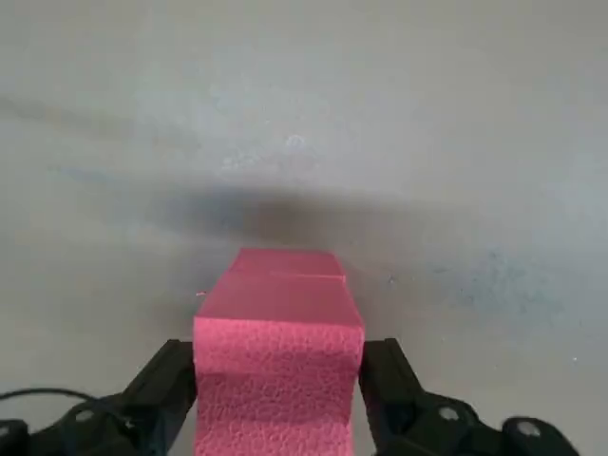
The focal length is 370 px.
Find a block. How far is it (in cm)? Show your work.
Location: (279, 336)
Edges: (194, 352), (361, 352)
Size in pixels = 361 - 194 = 167 px
Real size ≈ 5.3 cm
Depth = focal length · real size / size in pixels = 370 · 5.3 / 167 = 11.7 cm
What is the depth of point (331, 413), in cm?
12.1
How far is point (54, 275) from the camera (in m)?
0.241
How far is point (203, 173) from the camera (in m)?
0.236
